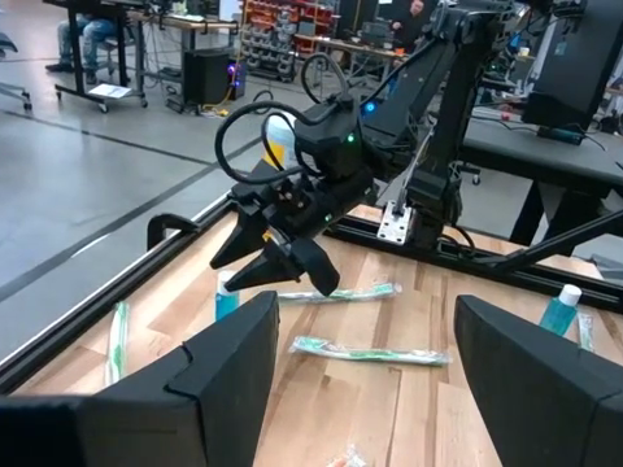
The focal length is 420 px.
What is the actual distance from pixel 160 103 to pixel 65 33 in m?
1.115

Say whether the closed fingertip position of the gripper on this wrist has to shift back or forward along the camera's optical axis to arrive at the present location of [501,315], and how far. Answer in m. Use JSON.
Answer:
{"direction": "back", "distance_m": 0.020}

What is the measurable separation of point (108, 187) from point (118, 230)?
564mm

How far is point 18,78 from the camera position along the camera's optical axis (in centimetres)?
441.3

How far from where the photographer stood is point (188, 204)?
2.722m

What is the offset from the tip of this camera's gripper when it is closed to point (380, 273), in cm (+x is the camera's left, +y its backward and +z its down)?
(-10.0, -57.7, 4.5)

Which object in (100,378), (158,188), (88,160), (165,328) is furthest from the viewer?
(88,160)

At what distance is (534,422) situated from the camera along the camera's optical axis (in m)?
0.071

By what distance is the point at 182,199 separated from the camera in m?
2.763

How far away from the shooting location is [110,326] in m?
0.496

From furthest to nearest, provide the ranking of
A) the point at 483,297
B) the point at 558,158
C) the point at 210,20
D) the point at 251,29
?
the point at 251,29 → the point at 210,20 → the point at 558,158 → the point at 483,297

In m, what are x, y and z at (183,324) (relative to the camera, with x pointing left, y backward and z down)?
(0.156, -0.521, 0.112)

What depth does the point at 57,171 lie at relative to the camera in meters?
2.851

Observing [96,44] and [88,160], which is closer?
[88,160]

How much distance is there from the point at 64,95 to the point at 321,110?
15.583 feet

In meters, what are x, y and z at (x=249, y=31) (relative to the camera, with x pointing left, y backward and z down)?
(0.776, -5.377, -2.559)

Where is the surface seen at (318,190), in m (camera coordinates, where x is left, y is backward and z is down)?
(-0.009, -0.472, -0.048)

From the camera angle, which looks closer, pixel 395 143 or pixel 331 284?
pixel 331 284

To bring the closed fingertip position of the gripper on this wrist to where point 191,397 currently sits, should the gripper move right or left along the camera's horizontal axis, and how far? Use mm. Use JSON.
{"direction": "left", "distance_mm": 32}

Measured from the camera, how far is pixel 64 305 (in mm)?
1754

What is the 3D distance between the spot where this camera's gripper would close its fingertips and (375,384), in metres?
0.402

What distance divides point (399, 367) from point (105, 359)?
33.0 centimetres

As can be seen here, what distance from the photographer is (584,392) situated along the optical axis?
0.193ft

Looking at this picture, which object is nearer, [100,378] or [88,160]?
[100,378]

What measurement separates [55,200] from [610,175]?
2705 mm

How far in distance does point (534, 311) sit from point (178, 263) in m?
0.556

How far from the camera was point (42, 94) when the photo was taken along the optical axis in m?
4.190
